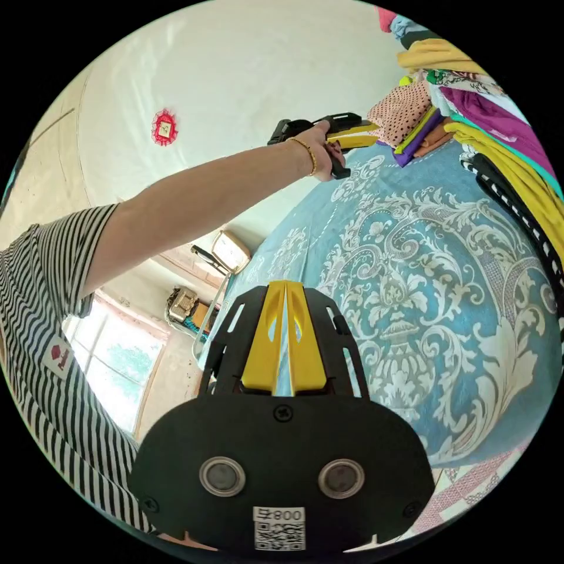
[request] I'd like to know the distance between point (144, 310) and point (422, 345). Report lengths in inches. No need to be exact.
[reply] Around 169 in
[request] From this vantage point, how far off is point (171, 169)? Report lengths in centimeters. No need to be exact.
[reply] Around 91 cm
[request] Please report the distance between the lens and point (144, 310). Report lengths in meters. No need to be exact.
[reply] Around 2.90 m
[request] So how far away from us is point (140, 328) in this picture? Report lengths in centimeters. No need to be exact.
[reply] Around 268 cm
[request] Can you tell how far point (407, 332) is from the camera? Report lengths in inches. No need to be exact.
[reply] Around 6 in
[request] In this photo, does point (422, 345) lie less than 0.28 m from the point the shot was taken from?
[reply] Yes
